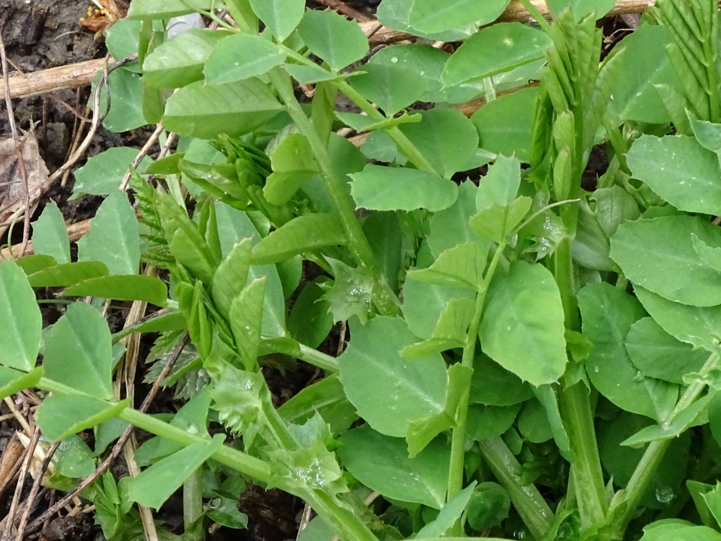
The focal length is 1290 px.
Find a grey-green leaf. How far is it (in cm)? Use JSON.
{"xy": [390, 377], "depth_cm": 29.5}
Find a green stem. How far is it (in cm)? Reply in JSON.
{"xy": [463, 400], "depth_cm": 28.2}
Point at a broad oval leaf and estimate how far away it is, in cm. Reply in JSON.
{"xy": [675, 260], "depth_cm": 29.0}
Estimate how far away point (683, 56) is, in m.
0.286
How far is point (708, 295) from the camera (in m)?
0.286
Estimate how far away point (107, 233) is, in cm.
32.3
